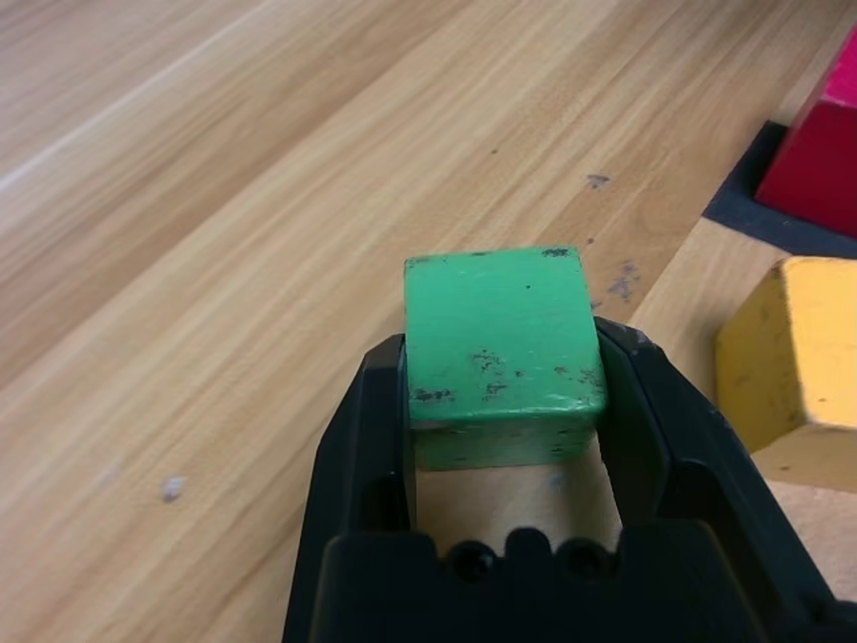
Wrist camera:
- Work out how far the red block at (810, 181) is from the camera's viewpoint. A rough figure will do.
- Approximately 0.16 meters
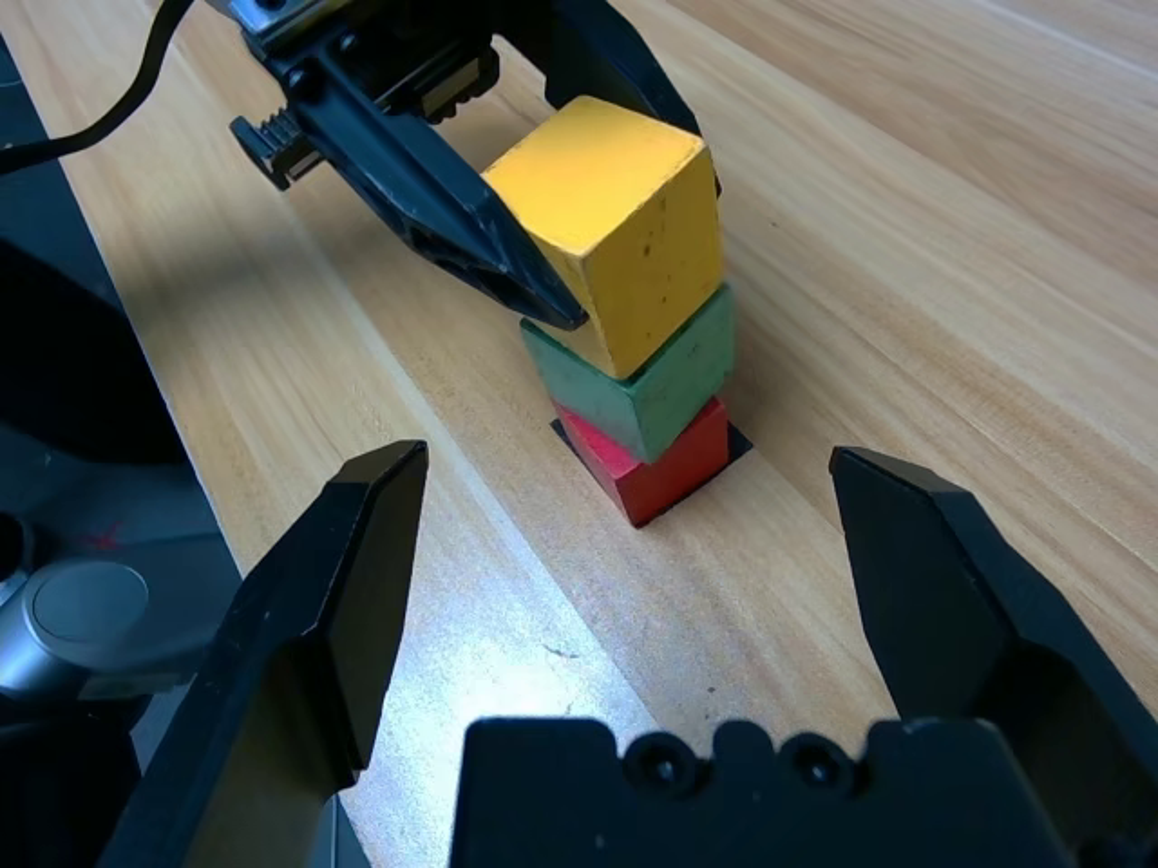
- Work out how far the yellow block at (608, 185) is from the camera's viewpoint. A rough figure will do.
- Approximately 0.15 meters
